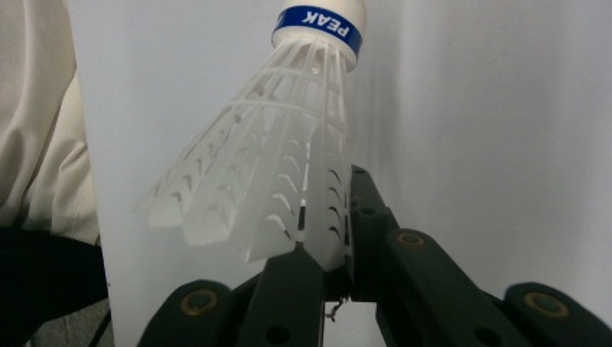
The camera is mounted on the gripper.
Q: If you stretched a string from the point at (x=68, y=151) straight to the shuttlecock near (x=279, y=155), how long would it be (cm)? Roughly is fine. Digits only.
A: 21
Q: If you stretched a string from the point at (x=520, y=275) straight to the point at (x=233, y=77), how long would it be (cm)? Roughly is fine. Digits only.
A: 17
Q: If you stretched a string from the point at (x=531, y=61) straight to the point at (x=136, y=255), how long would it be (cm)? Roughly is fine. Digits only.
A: 23
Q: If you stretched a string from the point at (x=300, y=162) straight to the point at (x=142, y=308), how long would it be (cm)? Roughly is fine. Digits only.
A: 18
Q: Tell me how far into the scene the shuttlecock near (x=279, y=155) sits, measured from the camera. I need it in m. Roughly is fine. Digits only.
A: 0.07
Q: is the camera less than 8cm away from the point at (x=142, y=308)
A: no
